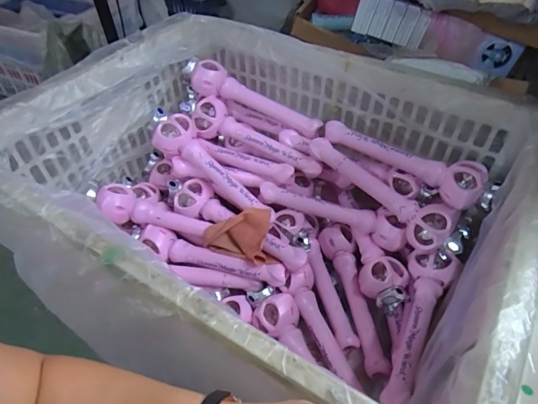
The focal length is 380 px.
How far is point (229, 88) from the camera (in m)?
0.887
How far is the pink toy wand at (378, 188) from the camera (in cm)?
80.2
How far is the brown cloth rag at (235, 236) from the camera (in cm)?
80.1
